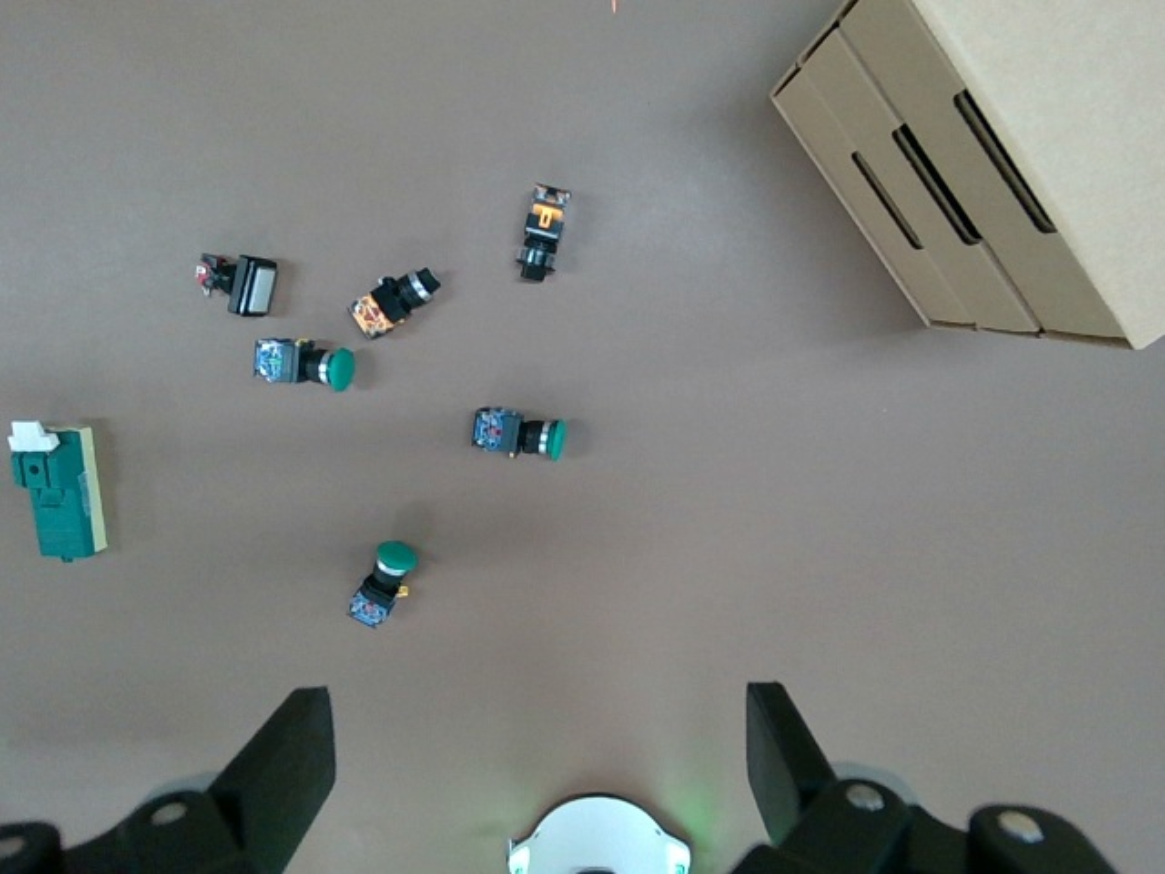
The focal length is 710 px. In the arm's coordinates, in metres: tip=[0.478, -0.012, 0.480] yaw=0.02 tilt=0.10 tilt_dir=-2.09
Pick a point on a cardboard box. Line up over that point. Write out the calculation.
Cardboard box: pixel (992, 157)
Going straight down, the gripper lands at: (595, 400)
Gap right in the image: about 0.218 m
Gap up in the image: about 0.163 m
Image right, in the arm's axes = (cos(yaw), sin(yaw)) = (cos(0.02), sin(0.02)) = (1.000, 0.020)
Image up, in the arm's axes = (-sin(yaw), cos(yaw)) = (-0.020, 1.000)
Move = gap right * image right + gap up * image up = 0.218 * (1.000, 0.020) + 0.163 * (-0.020, 1.000) = (0.215, 0.167) m
Goal = tip + move = (0.478, -0.012) + (0.215, 0.167) = (0.693, 0.155) m
Distance to move = sqrt(0.215^2 + 0.167^2) = 0.272 m
Lined up already (within 0.02 m)? 0.272 >= 0.02, so no
